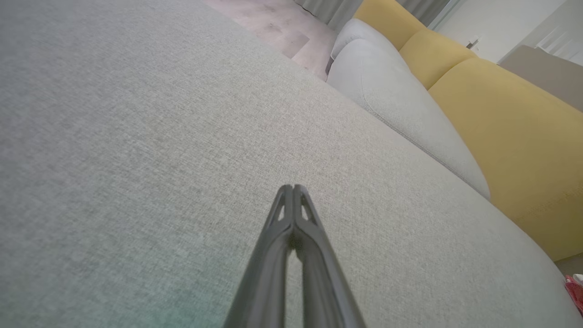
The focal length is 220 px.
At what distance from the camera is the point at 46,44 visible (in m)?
0.145

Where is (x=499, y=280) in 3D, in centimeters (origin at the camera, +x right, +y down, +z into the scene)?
(23.6, 12.2, 24.0)

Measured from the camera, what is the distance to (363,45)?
1197 mm

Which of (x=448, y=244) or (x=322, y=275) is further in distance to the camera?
(x=448, y=244)

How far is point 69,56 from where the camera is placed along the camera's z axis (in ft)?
0.481

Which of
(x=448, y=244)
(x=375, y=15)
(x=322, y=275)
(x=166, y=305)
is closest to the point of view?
(x=322, y=275)

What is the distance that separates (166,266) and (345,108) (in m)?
0.298

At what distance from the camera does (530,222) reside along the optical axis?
632 mm

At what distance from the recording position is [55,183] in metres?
0.104

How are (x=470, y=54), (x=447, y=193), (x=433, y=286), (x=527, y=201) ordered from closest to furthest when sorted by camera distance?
(x=433, y=286)
(x=447, y=193)
(x=527, y=201)
(x=470, y=54)

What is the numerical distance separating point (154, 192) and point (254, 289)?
9.5 cm

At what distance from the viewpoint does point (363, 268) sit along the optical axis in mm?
160

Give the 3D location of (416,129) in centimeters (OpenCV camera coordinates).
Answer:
(34.3, -12.2, 60.7)

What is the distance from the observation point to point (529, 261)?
337 mm

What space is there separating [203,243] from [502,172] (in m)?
0.991

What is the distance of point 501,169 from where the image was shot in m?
0.746

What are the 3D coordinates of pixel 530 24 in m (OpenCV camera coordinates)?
(1.568, -0.975, 1.340)

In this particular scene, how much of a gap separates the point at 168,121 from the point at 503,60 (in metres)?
2.092

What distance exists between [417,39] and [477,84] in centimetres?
133.1

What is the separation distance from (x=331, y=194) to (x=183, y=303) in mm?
128

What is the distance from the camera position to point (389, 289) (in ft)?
0.528

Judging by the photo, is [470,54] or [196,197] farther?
[470,54]

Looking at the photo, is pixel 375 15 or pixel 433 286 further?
pixel 375 15
